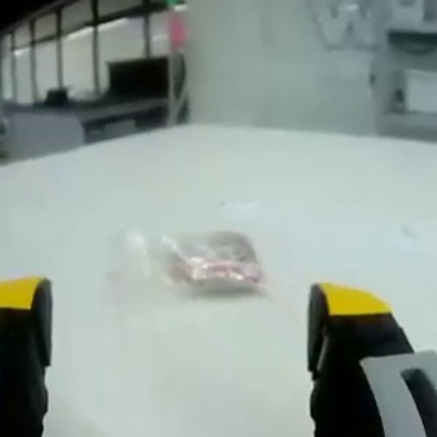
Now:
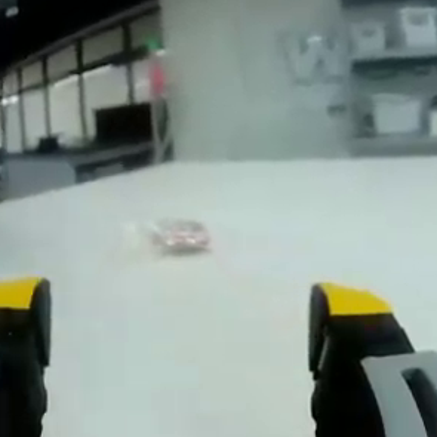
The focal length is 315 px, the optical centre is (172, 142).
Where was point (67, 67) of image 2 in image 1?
[82, 19]
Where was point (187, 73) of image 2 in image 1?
[209, 28]
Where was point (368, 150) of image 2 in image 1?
[397, 128]
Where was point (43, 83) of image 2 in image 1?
[56, 35]
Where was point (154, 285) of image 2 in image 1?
[173, 362]
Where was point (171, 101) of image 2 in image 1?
[189, 58]
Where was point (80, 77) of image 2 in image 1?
[95, 30]
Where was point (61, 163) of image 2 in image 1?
[69, 119]
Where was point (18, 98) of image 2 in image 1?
[30, 50]
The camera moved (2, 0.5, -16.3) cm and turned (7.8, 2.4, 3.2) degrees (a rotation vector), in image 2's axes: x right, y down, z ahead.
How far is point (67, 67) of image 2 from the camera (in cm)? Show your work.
Match in image 1: (82, 19)
Lens distortion: too large to triangulate
Depth ≈ 464.5 cm
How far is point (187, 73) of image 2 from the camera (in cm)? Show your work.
Match in image 1: (209, 28)
Lens distortion: too large to triangulate
Depth ≈ 289.6 cm
